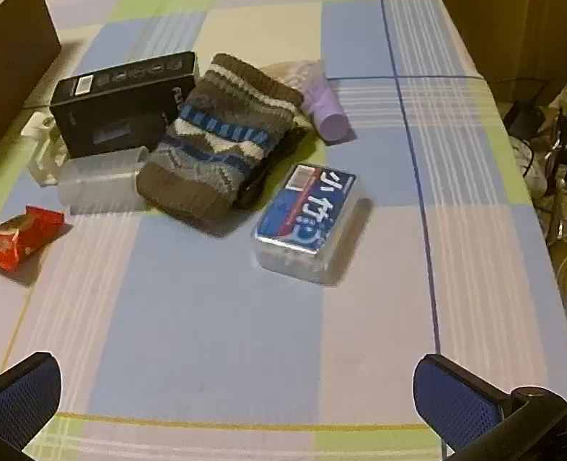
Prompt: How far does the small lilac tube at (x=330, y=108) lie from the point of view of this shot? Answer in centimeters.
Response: 45.2 centimeters

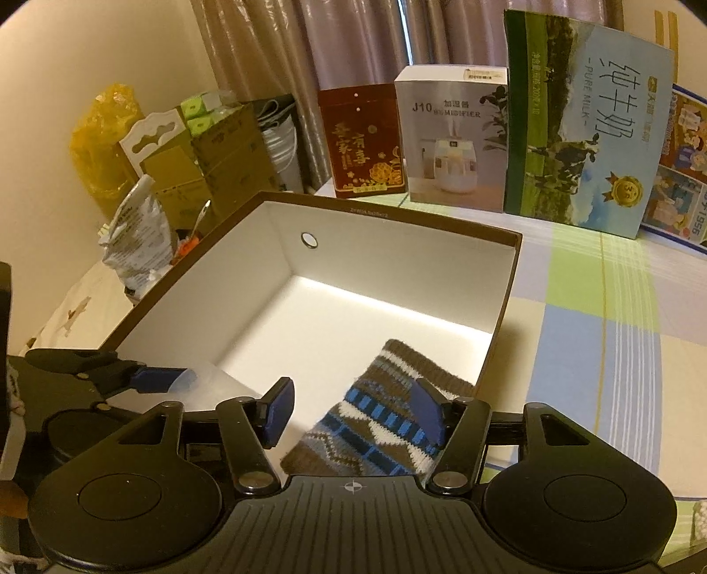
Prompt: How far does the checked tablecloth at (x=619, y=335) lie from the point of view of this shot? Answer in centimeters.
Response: 25.1 centimeters

